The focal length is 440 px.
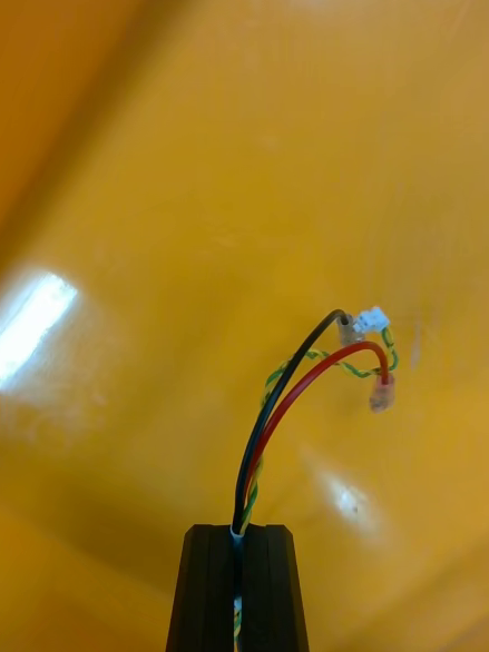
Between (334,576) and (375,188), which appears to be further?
(334,576)

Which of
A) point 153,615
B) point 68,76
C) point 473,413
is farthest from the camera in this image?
point 153,615

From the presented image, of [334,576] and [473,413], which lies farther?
[334,576]

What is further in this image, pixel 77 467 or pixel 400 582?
pixel 400 582

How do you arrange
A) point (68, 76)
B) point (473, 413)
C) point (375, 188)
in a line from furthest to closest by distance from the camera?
1. point (473, 413)
2. point (375, 188)
3. point (68, 76)

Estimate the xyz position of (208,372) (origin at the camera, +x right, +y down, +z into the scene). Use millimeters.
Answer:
(-13, 17, 160)

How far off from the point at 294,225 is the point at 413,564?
0.521 feet

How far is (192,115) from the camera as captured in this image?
0.130 metres

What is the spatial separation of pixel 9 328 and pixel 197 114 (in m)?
0.097

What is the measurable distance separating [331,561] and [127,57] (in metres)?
0.205

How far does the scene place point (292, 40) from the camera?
123 mm

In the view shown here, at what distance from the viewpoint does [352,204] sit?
0.139m

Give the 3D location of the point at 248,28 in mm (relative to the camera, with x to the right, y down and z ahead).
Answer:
(1, -84, 122)

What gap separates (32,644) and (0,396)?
0.089 m

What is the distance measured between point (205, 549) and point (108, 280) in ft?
0.297

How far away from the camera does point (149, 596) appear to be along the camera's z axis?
196 mm

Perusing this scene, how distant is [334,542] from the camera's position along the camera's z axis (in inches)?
7.43

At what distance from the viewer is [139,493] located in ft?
0.587

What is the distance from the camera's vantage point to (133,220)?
5.53 inches

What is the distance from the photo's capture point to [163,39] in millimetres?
122

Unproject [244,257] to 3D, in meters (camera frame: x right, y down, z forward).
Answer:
(0.000, -0.023, 0.145)

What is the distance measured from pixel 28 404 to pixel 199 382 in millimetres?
66

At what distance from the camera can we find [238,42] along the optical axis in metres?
0.123
